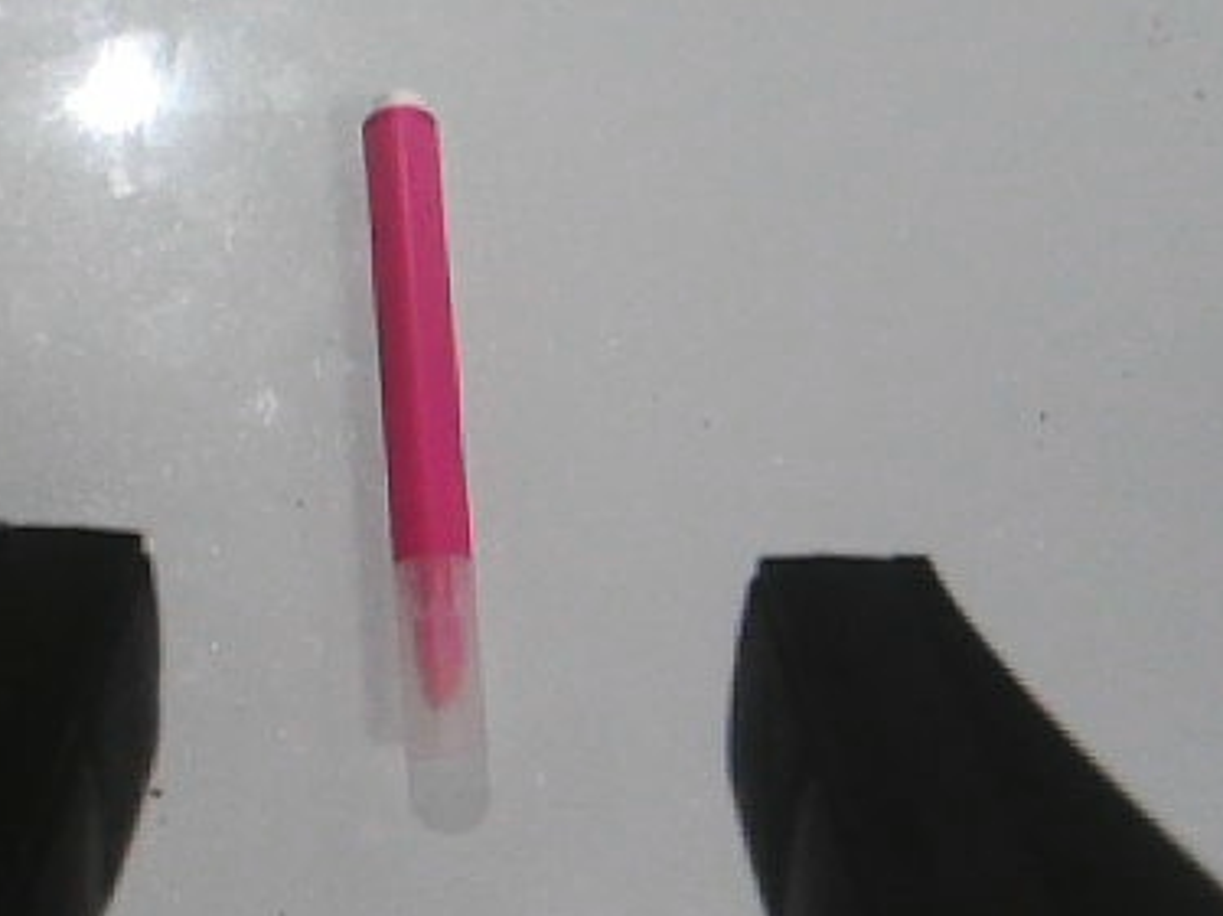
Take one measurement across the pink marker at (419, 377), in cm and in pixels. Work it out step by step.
Actual span ≈ 14.3 cm
Edge pixels: (399, 95), (452, 827)
Span in the image = √((452 - 399)² + (827 - 95)²) = 734 px
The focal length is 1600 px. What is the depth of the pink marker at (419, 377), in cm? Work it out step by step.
Distance from the camera = focal length × actual span / span in the image = 1600 × 14.3 / 734 = 31.2 cm
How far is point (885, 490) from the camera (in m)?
0.328
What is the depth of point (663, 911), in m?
0.294
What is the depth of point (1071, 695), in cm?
31.7
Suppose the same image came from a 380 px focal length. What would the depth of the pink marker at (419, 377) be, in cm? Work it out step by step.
Distance from the camera = focal length × actual span / span in the image = 380 × 14.3 / 734 = 7.4 cm
